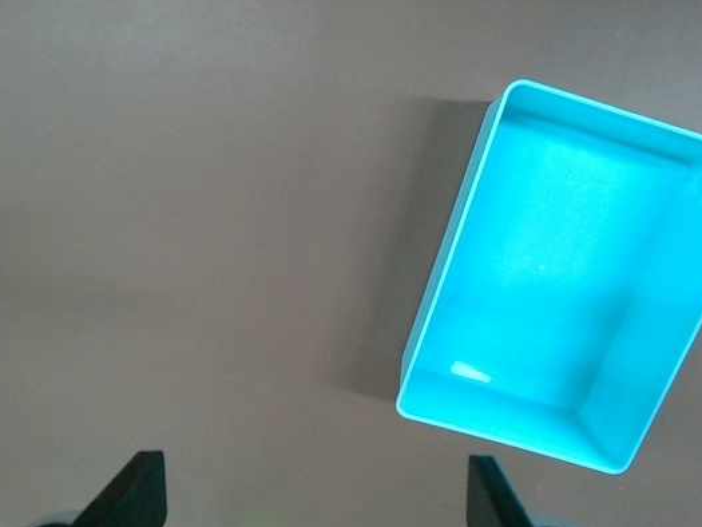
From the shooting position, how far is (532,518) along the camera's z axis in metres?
0.629

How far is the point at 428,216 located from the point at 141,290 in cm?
33.0

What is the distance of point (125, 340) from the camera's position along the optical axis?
1.963ft

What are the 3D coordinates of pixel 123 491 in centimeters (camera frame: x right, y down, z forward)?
(-5.5, 5.6, 12.4)

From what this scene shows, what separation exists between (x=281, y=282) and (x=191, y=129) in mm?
186

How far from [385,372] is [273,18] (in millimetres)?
392

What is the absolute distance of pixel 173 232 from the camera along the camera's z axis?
0.565 metres

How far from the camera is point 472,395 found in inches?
22.33

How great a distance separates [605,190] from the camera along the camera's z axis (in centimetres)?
53.2

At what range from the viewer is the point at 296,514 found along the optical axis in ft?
2.118

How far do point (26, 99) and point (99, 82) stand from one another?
0.268ft

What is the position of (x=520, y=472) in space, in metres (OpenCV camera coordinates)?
(0.206, 0.254, 0.616)

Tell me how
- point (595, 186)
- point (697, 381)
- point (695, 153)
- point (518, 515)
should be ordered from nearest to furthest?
point (518, 515)
point (695, 153)
point (595, 186)
point (697, 381)

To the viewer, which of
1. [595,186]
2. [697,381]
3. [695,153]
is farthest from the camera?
[697,381]

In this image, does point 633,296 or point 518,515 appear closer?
point 518,515

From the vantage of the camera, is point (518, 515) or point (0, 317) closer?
point (518, 515)

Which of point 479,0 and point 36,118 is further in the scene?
point 36,118

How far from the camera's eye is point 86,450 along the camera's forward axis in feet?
2.088

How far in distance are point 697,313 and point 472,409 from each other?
22.5cm

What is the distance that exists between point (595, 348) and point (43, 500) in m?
0.710

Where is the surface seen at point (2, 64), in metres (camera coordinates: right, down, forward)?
(-0.355, -0.202, 0.530)

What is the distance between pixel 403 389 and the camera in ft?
1.579

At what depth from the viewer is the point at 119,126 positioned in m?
0.541
